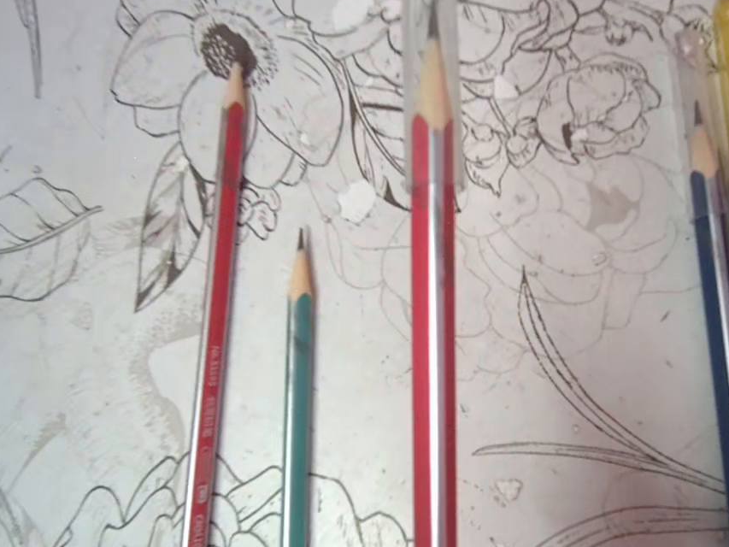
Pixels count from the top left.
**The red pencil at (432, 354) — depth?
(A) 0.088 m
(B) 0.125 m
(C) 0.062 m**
(A) 0.088 m

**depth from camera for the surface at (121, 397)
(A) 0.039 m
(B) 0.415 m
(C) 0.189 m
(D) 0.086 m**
(C) 0.189 m

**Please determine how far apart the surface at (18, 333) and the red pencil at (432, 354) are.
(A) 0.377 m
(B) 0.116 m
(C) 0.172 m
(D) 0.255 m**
(C) 0.172 m

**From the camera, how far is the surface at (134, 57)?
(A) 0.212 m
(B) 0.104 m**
(A) 0.212 m

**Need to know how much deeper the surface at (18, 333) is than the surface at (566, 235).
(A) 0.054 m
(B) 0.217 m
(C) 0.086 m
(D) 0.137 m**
(A) 0.054 m

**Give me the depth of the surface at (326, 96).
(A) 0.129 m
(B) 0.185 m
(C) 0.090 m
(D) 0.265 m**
(B) 0.185 m

